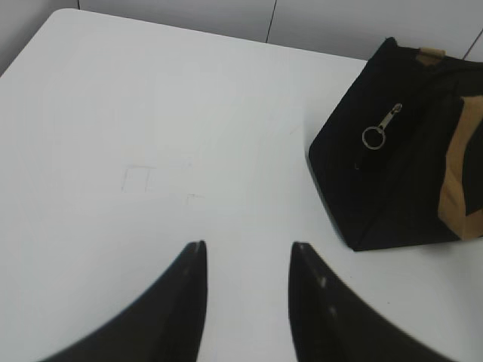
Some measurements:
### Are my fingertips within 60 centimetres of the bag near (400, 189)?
Yes

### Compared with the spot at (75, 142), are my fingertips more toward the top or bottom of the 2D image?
Bottom

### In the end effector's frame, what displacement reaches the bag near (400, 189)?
15.3 centimetres to the right / 7.6 centimetres down / 24.2 centimetres forward

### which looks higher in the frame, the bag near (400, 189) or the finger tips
The bag near (400, 189)

